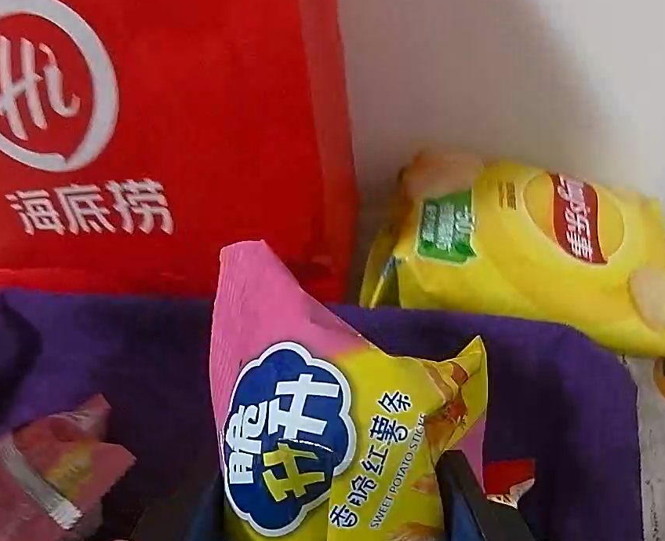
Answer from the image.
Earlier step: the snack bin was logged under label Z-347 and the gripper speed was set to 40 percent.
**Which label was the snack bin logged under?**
Z-347

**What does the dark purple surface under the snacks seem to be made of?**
It seems to be made of soft fabric.

**What distance separates the surface at column 448, row 26 from the camera?**
approx. 23.8 centimeters

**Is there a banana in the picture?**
No, there isn't.

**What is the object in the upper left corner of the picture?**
It is a red bag with a white "Hi" logo and Chinese characters on it.

